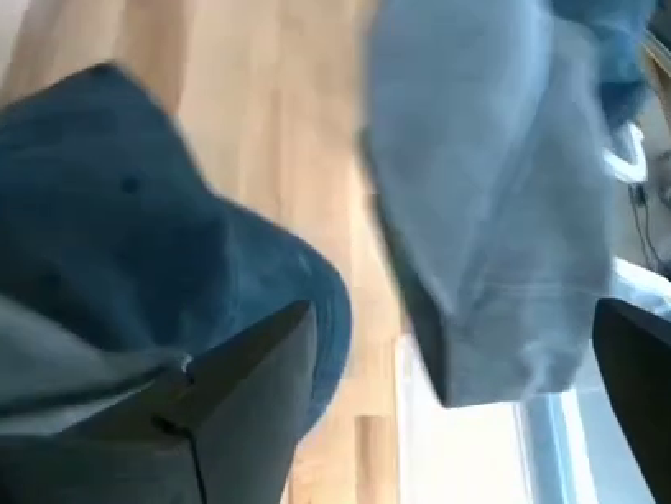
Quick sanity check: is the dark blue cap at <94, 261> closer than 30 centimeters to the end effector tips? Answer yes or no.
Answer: Yes
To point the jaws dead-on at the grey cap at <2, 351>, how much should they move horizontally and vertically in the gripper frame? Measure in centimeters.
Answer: 15 centimeters left and 5 centimeters down
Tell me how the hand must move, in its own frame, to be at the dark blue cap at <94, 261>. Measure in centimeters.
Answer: 15 centimeters left, 4 centimeters down and 12 centimeters forward
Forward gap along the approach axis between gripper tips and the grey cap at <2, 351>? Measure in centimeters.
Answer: ~6 centimeters
